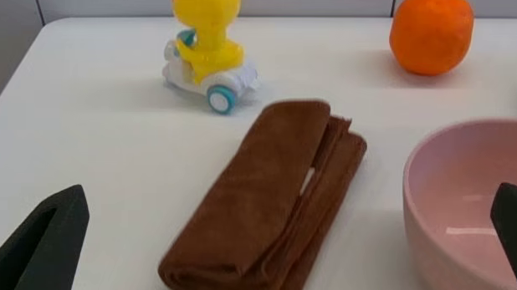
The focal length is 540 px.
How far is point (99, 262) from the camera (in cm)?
36.4
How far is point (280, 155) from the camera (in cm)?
38.1
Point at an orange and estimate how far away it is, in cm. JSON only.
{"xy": [432, 17], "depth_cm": 47.1}
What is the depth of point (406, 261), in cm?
36.2
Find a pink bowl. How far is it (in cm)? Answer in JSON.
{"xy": [480, 155], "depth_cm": 35.4}
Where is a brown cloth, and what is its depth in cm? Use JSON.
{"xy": [235, 265], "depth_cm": 30.8}
